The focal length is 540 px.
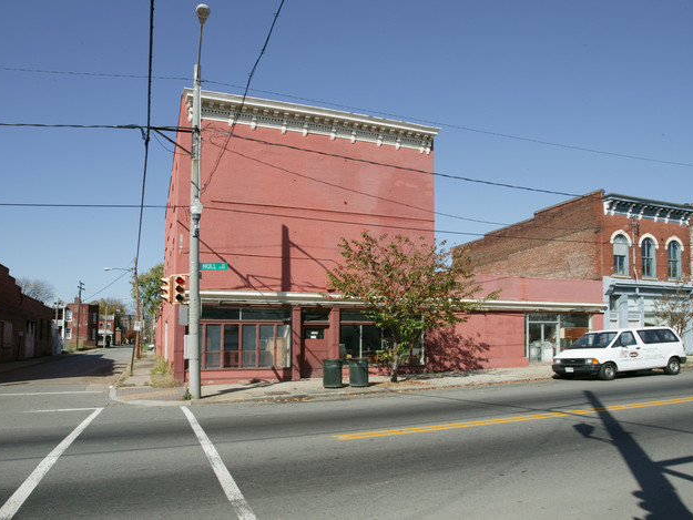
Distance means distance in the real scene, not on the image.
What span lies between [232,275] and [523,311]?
1401cm

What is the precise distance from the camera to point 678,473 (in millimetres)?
6750

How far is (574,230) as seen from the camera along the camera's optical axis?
99.5ft

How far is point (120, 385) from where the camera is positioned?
20.0 m

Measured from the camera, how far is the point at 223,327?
20.1m

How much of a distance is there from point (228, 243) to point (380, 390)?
315 inches

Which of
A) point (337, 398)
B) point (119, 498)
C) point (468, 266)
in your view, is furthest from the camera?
point (468, 266)

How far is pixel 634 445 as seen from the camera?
8260 mm

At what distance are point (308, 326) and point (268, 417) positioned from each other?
9.59 m

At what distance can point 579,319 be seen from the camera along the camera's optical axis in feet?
90.9

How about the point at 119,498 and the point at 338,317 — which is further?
the point at 338,317

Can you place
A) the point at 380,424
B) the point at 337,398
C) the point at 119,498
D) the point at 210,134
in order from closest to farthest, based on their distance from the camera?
the point at 119,498 < the point at 380,424 < the point at 337,398 < the point at 210,134

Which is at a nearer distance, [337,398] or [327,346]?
[337,398]

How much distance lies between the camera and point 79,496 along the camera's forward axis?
606 cm

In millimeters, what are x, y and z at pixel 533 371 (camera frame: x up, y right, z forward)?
(-4631, 7751, 22415)

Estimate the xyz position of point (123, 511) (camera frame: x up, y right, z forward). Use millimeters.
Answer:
(-2563, -2270, 5531)

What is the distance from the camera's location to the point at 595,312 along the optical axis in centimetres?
2790

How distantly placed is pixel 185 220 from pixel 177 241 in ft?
3.86

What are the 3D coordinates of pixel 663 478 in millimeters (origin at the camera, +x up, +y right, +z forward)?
(-2655, 3855, 6582)

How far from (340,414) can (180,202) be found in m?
13.1

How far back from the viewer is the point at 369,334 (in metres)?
22.2

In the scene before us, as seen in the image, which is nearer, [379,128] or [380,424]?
[380,424]

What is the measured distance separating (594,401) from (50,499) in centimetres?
1140
